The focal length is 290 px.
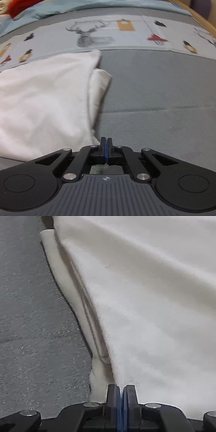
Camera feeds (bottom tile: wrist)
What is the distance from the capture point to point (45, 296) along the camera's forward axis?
25.3 centimetres

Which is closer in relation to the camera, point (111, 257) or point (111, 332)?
point (111, 332)

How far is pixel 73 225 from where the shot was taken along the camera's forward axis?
251 mm

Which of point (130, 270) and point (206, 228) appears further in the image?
point (206, 228)

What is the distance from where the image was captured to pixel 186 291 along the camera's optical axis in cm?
24.3

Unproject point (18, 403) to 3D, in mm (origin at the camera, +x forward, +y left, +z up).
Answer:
(212, 69, -61)

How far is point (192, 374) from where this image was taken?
0.693 feet

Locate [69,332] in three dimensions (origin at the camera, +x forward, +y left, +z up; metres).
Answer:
(0.243, 0.033, -0.007)

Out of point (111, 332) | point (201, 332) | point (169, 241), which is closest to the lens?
point (111, 332)

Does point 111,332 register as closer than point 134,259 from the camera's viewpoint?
Yes

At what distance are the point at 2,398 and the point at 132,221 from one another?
0.200 meters

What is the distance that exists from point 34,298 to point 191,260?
0.149 meters

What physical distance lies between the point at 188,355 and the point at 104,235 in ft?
0.414

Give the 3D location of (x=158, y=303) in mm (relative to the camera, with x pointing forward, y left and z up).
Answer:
(240, -42, 17)

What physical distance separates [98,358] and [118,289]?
0.059m

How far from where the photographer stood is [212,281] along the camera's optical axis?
24.7cm

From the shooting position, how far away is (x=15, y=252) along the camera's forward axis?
269 millimetres

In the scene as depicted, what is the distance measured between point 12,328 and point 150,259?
13.2cm

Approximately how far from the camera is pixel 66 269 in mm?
264

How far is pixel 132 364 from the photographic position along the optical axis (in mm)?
202

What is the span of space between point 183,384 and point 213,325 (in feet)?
0.217

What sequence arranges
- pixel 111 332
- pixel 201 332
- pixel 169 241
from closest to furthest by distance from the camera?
pixel 111 332 → pixel 201 332 → pixel 169 241

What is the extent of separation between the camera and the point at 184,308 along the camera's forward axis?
24.0 centimetres
